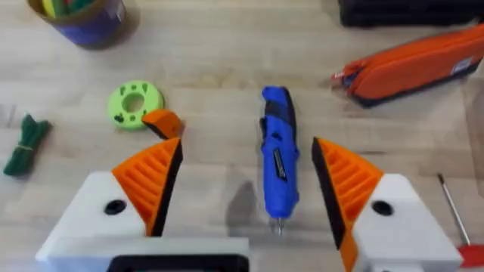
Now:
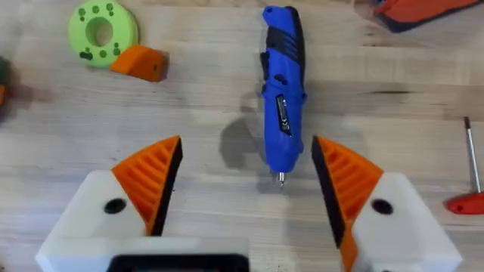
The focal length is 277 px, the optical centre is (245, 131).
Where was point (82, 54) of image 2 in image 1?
[115, 117]
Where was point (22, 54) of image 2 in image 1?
[65, 119]
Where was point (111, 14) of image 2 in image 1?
[145, 91]
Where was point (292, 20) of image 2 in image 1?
[284, 94]
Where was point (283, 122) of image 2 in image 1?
[280, 170]
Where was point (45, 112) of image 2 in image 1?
[70, 166]
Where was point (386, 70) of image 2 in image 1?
[363, 136]
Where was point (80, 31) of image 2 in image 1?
[117, 101]
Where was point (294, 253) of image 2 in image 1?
out of view
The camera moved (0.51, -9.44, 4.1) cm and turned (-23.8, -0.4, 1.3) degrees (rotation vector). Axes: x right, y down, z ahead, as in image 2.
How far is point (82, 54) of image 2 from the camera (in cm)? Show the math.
Same point in image 1: (115, 117)
Lens distortion: small
Without the rotation = (115, 117) rotated by (23.8, 0.4, -1.3) degrees = (101, -4)
Disparity in y = -4 − 54 = -58 px
Pixels from centre = -4 − 131 = -135 px
Depth = (focal length × move down − pixels from centre × move ahead) ÷ disparity = (277 × (-9.44) − (-135) × 4.1) ÷ (-58) = (-2614.88 − (-553.5)) ÷ (-58) = -2061.38 ÷ (-58) = 35.5 cm
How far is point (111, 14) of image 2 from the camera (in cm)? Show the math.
Same point in image 1: (145, 91)
Lens distortion: small
Without the rotation = (145, 91) rotated by (23.8, 0.4, -1.3) degrees = (128, -39)
Disparity in y = -39 − 14 = -53 px
Pixels from centre = -39 − 131 = -170 px
Depth = (focal length × move down − pixels from centre × move ahead) ÷ disparity = (277 × (-9.44) − (-170) × 4.1) ÷ (-53) = (-2614.88 − (-697)) ÷ (-53) = -1917.88 ÷ (-53) = 36.2 cm
